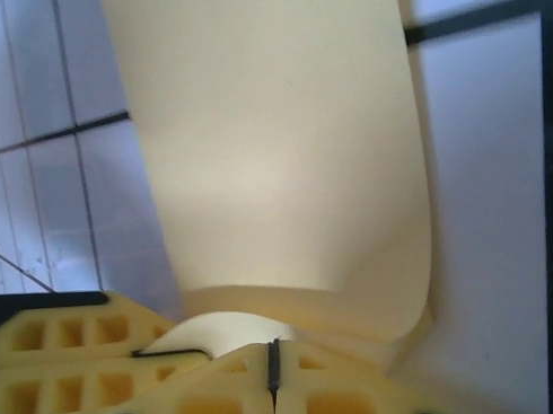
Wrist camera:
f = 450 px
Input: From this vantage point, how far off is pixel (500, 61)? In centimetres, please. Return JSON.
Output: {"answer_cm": 6.6}
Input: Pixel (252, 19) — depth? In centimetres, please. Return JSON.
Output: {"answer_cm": 10.3}
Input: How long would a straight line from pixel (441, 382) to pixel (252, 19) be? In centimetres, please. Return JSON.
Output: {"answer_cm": 8.7}
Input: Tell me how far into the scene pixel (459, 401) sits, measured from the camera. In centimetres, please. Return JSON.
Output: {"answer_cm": 8.1}
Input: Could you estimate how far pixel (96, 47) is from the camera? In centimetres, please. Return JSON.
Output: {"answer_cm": 17.3}
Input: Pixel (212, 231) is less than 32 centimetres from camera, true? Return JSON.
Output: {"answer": true}
